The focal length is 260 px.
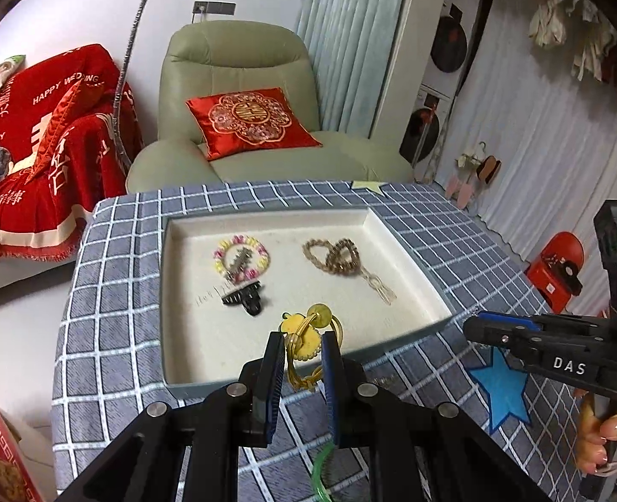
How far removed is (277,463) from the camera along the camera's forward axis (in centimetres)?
14.6

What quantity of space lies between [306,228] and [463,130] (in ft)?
7.86

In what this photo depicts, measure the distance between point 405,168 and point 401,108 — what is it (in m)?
0.56

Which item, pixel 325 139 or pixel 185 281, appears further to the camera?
pixel 325 139

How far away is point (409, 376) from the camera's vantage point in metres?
0.22

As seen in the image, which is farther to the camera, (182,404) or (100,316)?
(100,316)

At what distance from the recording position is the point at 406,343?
24.5cm

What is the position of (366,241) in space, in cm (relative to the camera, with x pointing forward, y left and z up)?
(37.6, -8.4, 1.4)

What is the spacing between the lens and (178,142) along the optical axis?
75.5cm

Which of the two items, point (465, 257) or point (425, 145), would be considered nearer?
point (465, 257)

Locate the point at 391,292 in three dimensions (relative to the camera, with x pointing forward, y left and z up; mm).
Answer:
(303, -101, -50)

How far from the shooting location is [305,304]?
0.870 ft

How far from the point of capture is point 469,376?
9.02 inches

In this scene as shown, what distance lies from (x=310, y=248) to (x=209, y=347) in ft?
0.58

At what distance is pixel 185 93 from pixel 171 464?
119.6 centimetres

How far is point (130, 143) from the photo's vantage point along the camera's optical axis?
97.8 centimetres

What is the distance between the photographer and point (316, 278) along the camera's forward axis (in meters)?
0.30
